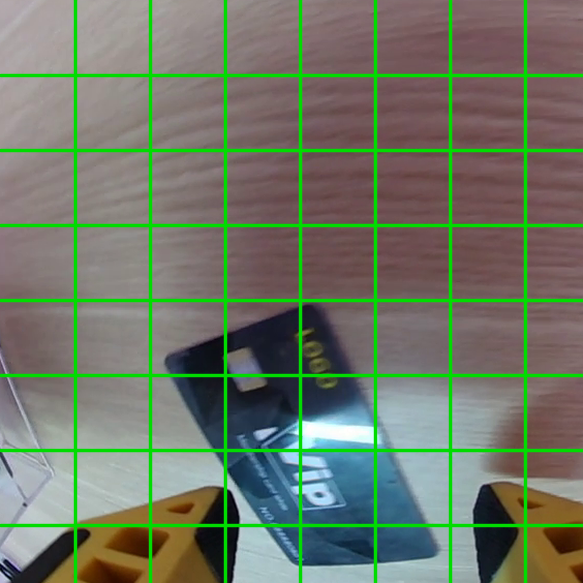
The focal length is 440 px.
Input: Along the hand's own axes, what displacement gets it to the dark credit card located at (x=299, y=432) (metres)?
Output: Move the gripper 0.016 meters to the left, 0.003 meters up and 0.022 meters forward.
